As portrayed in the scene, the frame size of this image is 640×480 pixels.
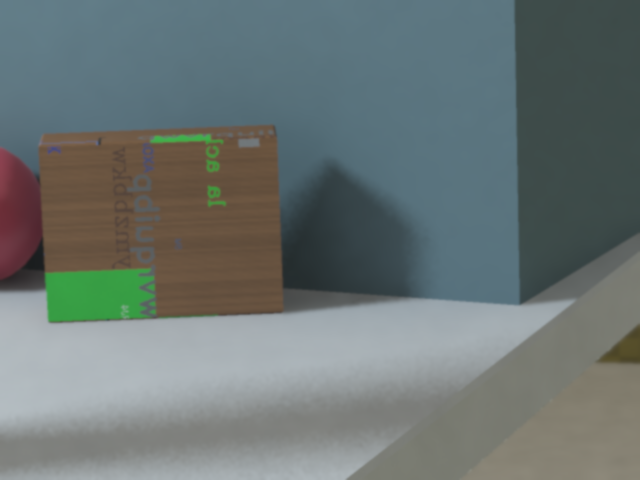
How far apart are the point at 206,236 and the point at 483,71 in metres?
0.119

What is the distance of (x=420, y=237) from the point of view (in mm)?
989

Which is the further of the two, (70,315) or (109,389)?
(70,315)

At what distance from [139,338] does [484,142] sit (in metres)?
0.147

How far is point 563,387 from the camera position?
965 mm

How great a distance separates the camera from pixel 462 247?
0.982 meters

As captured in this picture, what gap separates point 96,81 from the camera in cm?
103.6

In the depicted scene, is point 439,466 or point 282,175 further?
point 282,175

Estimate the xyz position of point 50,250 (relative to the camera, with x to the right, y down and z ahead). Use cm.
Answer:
(-10.0, 0.4, 96.7)

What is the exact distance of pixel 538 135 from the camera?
985 mm

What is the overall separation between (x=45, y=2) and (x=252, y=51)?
0.093 metres

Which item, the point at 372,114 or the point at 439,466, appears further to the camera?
the point at 372,114

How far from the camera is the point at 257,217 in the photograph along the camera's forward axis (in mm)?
969

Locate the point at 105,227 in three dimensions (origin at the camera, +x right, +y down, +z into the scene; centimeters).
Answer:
(-7.9, -0.5, 96.7)

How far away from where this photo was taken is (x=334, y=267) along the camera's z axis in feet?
3.305

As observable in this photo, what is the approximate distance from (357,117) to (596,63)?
11.0 centimetres

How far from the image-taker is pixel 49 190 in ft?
3.159

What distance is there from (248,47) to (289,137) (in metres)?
0.038

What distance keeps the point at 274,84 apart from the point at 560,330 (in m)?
0.147

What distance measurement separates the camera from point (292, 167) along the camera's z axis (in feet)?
3.302

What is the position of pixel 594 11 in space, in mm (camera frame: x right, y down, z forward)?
(108, -90, 1034)
